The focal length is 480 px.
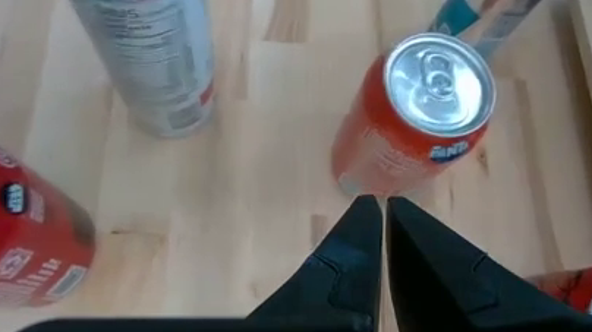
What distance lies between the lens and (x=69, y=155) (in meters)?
0.31

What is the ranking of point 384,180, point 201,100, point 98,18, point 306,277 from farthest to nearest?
point 201,100, point 384,180, point 98,18, point 306,277

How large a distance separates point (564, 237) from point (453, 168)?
0.309 feet

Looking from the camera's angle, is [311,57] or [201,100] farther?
[311,57]

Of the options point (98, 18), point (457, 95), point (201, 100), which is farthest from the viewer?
point (201, 100)

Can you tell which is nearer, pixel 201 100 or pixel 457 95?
pixel 457 95

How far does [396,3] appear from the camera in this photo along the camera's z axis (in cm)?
37.2

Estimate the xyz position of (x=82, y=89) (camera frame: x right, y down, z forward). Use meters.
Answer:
(-0.139, -0.051, 0.325)

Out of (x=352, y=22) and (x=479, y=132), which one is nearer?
(x=479, y=132)

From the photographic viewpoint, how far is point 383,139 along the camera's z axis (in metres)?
0.22

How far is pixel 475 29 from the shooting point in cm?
31.1

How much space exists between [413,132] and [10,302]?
20.0 cm

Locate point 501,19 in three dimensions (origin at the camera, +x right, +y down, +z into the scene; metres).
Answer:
(0.136, -0.096, 0.295)

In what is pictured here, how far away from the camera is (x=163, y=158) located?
31.6 centimetres

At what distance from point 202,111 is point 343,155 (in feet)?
0.30

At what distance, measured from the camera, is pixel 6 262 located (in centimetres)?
19.9

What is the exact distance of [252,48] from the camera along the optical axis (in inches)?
13.65

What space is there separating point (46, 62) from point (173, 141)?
10.1 centimetres

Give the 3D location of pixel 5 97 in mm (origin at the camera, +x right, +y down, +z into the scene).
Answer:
(-183, -44, 319)

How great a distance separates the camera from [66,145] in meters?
0.31

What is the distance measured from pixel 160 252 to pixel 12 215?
0.374 feet

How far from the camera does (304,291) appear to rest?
6.5 centimetres

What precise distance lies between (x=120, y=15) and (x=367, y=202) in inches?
5.46
